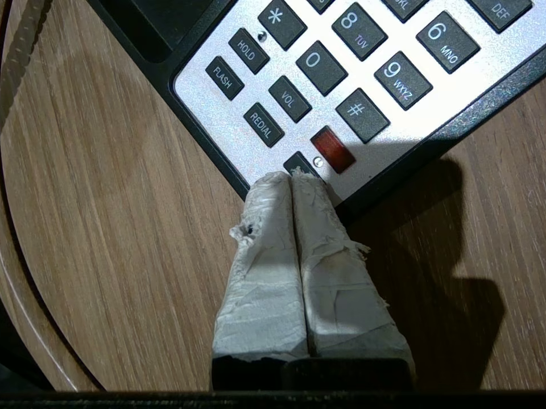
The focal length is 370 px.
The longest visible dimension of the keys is 1.5 centimeters.
